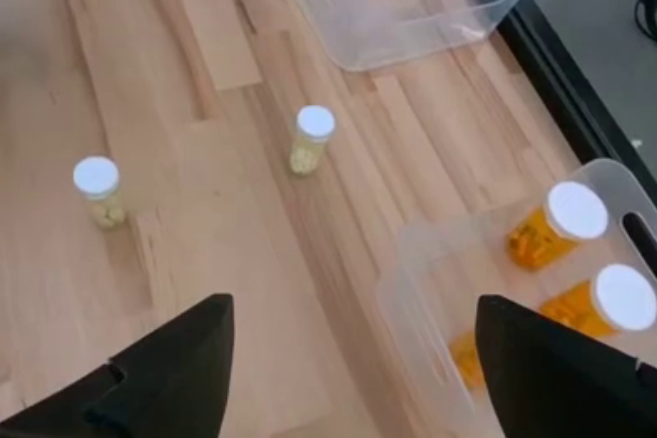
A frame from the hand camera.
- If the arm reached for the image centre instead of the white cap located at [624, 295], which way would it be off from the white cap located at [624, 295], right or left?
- left
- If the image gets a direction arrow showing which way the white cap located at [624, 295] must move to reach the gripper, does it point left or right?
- left
